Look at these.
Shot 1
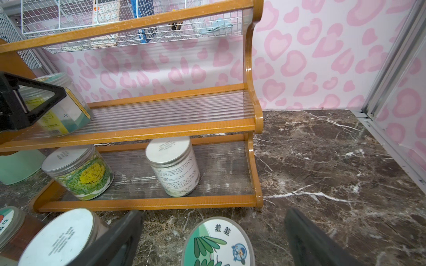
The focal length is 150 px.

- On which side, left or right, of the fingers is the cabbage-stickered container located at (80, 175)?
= left
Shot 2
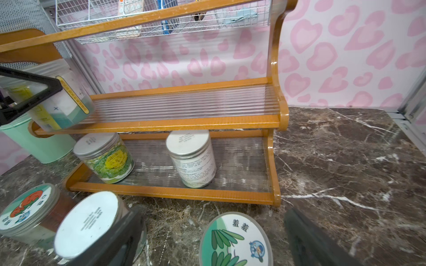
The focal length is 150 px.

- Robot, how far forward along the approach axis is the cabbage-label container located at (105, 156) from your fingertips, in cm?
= 20.3
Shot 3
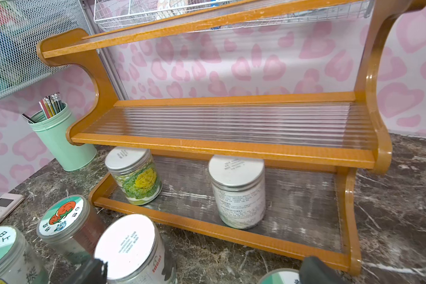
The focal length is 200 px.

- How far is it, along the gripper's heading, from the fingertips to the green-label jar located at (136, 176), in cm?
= 26.4
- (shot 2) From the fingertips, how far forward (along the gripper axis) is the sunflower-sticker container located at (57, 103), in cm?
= 15.2
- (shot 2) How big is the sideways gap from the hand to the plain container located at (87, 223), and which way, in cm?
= 18.0 to the left
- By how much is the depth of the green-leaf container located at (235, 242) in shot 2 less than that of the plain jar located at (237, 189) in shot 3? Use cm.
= 10.6
